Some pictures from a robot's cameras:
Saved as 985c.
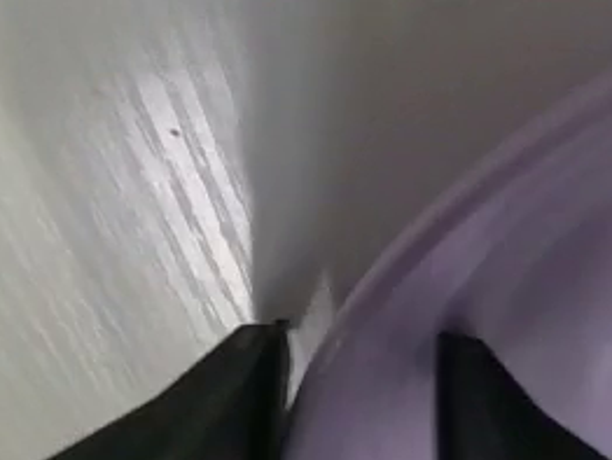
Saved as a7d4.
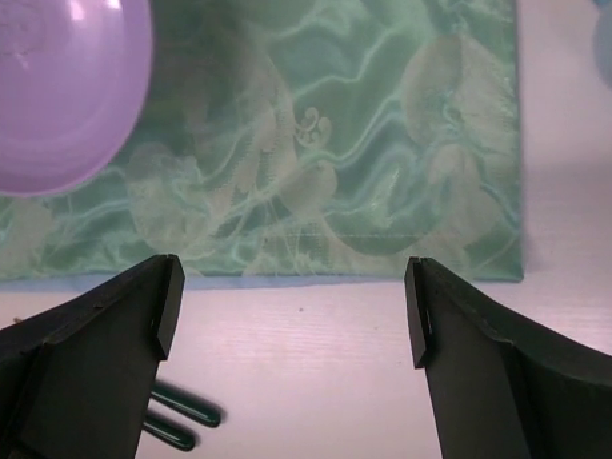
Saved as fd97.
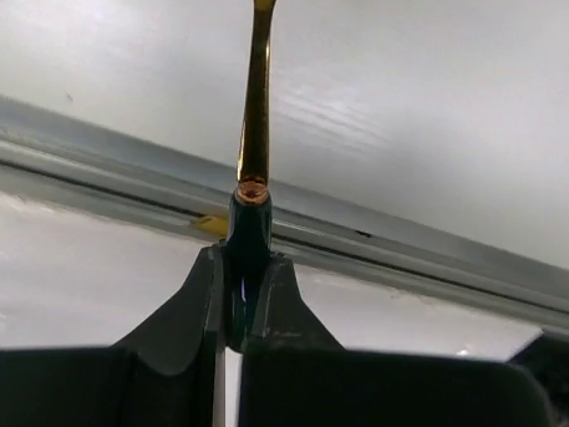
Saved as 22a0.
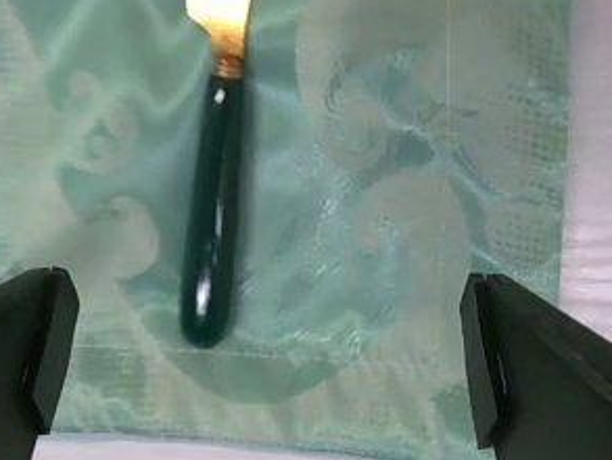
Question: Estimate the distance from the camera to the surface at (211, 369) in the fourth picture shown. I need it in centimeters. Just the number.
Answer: 24.4

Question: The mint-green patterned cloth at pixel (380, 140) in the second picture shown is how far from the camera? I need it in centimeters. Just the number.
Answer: 32.4

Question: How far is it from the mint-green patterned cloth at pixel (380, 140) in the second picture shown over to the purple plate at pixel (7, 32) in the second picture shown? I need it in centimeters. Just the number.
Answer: 23.1

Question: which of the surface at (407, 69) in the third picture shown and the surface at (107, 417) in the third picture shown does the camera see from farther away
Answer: surface at (407, 69) in the third picture shown

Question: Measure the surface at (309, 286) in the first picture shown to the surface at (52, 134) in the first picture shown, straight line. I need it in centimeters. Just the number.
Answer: 4.4

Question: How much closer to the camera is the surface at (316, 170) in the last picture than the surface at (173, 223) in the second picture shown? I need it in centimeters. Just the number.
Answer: 15.0

